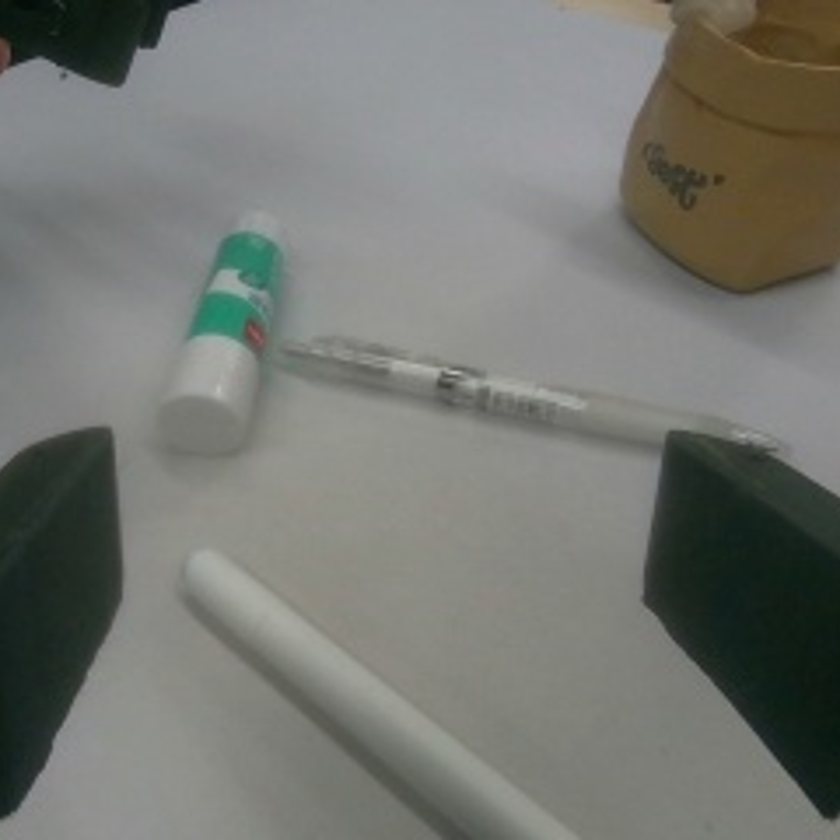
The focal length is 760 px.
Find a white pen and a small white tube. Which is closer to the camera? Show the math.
White pen: pixel (355, 358), depth ≈ 24.5 cm
Small white tube: pixel (460, 785), depth ≈ 15.2 cm
Depths: 15.2 < 24.5
Closer: small white tube
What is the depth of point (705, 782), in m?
0.155
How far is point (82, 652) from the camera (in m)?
0.084
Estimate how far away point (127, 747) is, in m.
0.169
